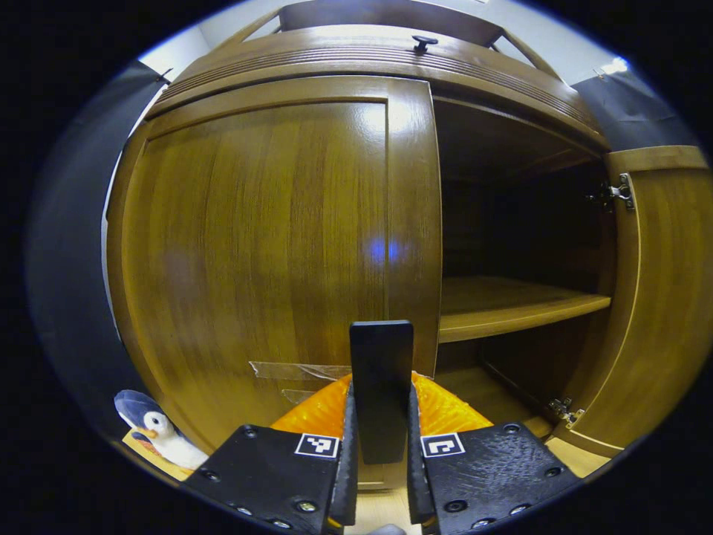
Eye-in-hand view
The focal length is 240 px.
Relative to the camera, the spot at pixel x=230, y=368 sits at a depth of 14.2 cm.
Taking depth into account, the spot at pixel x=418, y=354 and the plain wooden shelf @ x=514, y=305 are 12.6 cm apart.
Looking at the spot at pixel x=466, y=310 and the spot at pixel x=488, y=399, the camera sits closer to the spot at pixel x=466, y=310.
